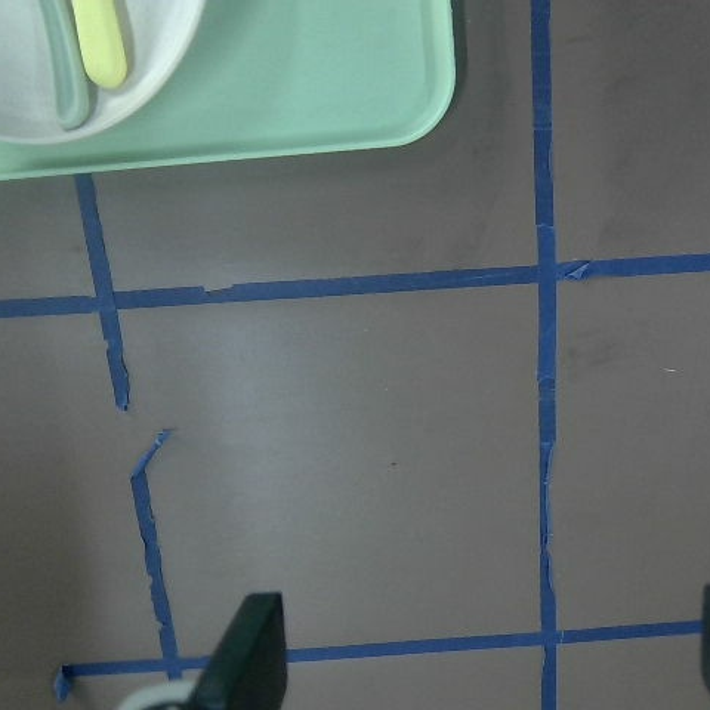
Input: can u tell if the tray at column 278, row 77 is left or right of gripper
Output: Left
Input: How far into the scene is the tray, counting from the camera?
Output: About 346 millimetres
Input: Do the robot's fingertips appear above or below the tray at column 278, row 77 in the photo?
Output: Below
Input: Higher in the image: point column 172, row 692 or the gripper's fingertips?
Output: The gripper's fingertips
